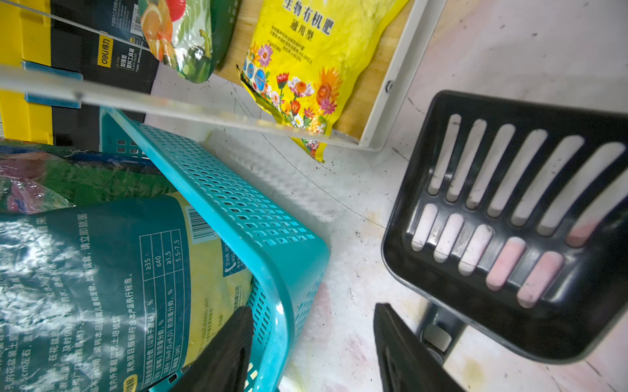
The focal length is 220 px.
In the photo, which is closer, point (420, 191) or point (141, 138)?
point (420, 191)

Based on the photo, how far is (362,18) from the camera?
0.126 meters

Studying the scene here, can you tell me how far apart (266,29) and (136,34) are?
1.131ft

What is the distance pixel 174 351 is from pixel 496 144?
0.301 metres

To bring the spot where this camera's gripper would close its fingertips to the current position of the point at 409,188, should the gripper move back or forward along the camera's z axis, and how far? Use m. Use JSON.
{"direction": "forward", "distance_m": 0.050}

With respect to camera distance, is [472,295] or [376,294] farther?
[376,294]

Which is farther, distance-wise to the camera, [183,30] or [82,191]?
[82,191]

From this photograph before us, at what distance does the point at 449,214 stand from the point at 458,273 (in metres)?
0.038

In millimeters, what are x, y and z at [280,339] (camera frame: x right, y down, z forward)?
(-15, 68, 108)

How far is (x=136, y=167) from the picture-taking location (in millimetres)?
274

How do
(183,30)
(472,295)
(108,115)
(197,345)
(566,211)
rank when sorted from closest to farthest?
(566,211), (472,295), (183,30), (197,345), (108,115)

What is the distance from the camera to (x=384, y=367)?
85mm

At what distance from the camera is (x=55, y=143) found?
1.296 feet

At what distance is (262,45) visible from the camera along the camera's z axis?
0.534 feet

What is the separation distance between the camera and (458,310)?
0.435 ft

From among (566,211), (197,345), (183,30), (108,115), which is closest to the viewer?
(566,211)

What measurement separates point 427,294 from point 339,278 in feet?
0.278

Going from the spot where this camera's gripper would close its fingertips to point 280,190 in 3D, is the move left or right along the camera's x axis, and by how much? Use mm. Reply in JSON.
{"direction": "left", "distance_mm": 35}

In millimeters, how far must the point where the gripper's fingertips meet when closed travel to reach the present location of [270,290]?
26

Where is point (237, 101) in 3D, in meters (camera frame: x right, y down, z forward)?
(-0.093, -0.107, 0.279)

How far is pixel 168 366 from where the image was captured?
0.212 meters

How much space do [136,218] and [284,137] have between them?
0.154m

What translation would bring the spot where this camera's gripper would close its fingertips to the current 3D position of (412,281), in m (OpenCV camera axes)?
(0.068, 0.006, 0.053)

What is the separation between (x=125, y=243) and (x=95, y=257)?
0.019 m

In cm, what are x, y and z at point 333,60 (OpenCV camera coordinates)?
(1.4, -7.6, 13.5)

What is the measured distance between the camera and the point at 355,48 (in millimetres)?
131

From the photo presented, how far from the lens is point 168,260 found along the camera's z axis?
0.654ft
